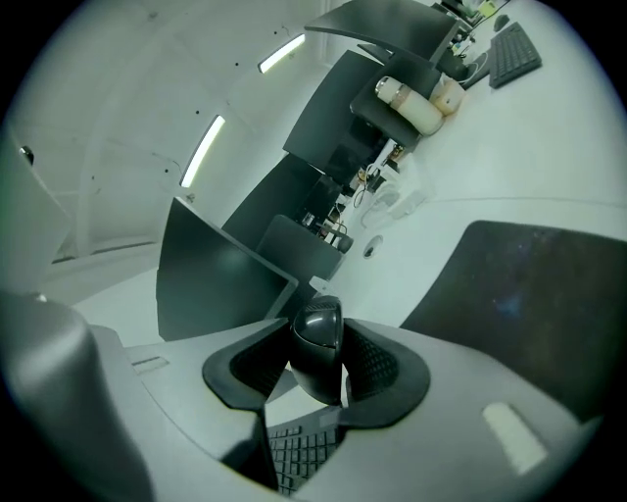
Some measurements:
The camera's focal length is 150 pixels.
Out of the surface at [206, 250] and the surface at [283, 165], which one is the farther away?
=> the surface at [283, 165]
Nearer to camera: the surface at [272, 137], or the surface at [243, 246]?
=> the surface at [243, 246]
Guess how far the surface at [345, 117] is from the lens.
=> 522 millimeters
Depth estimate for the surface at [320, 129], please.
=> 561 millimeters
quick q: the surface at [334, 234] under 280 millimeters from the cam?
=> no
